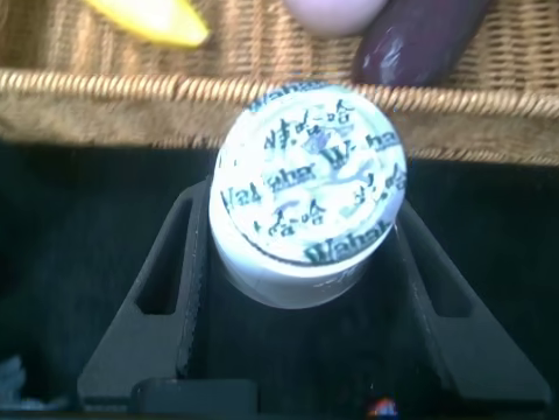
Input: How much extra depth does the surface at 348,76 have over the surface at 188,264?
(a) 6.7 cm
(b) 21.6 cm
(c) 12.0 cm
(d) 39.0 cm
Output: (c) 12.0 cm
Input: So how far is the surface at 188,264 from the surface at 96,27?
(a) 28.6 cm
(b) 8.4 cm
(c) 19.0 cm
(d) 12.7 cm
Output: (c) 19.0 cm
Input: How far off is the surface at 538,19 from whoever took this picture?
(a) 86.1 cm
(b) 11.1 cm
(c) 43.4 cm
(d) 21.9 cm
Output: (d) 21.9 cm
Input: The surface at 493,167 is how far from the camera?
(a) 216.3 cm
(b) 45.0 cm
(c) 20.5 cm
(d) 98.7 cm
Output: (c) 20.5 cm
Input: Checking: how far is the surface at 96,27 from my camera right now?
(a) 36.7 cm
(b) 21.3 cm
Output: (b) 21.3 cm
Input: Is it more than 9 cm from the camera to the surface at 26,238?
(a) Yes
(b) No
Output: (a) Yes
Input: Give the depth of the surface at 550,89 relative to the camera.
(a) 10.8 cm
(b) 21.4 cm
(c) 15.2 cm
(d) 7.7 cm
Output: (b) 21.4 cm
